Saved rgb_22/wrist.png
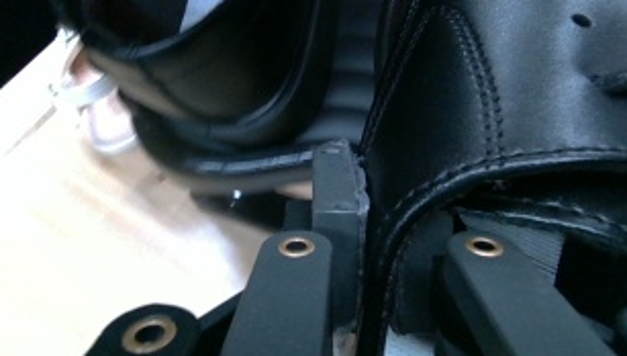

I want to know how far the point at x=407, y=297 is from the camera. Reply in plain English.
It's roughly 83 mm from the lens.

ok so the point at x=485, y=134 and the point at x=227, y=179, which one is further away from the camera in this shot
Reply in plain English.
The point at x=227, y=179 is further.

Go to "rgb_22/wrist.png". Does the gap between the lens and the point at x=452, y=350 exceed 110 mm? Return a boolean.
False

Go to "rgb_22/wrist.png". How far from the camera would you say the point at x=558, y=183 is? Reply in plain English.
Maybe 78 mm.

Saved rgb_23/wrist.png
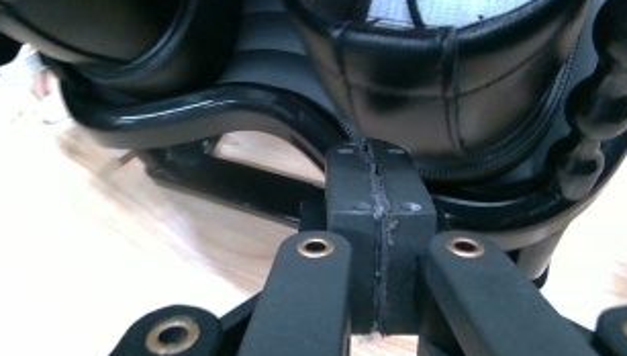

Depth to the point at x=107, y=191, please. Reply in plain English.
It's about 340 mm away.

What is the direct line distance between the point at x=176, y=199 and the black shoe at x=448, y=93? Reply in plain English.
~265 mm

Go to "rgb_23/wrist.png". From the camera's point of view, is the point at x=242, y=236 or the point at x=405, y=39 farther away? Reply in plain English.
The point at x=242, y=236 is more distant.

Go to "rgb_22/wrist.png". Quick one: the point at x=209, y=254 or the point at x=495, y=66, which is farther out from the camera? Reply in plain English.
The point at x=209, y=254 is more distant.

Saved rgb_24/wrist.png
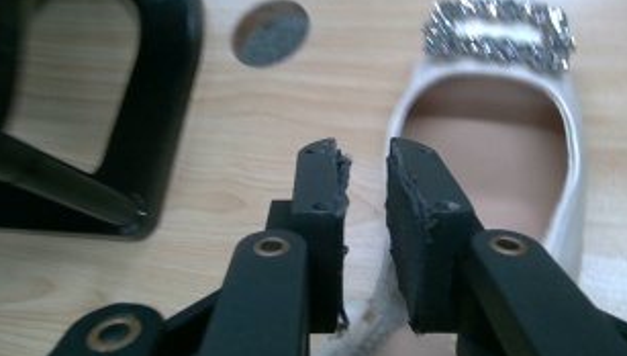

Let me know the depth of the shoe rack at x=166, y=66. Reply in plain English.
Estimated at 259 mm.

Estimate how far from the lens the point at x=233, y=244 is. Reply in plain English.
Estimated at 219 mm.

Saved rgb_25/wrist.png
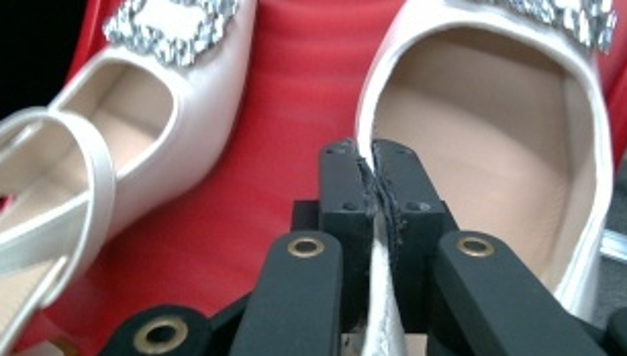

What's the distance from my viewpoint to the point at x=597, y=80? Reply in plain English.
The camera is 127 mm from the point at x=597, y=80.

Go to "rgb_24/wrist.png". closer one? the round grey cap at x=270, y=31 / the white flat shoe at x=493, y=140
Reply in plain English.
Going with the white flat shoe.

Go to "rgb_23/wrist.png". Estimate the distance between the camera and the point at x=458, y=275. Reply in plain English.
About 66 mm.

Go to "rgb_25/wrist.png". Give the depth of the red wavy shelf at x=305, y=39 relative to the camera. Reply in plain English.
The depth is 204 mm.

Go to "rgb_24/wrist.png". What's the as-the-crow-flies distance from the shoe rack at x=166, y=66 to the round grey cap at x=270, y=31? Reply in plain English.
I get 65 mm.

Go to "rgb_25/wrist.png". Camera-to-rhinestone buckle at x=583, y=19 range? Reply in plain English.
About 128 mm.

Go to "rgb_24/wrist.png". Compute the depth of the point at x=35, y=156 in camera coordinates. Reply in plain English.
Maybe 171 mm.

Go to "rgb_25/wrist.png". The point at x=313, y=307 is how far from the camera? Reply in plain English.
Roughly 61 mm.

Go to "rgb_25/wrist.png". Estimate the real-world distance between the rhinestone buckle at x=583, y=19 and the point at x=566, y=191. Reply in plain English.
My estimate is 52 mm.

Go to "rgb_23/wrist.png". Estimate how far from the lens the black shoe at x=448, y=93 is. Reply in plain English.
That's 88 mm.

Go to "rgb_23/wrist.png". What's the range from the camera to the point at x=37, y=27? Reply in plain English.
153 mm or so.

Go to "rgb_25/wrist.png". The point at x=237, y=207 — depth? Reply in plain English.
The depth is 205 mm.

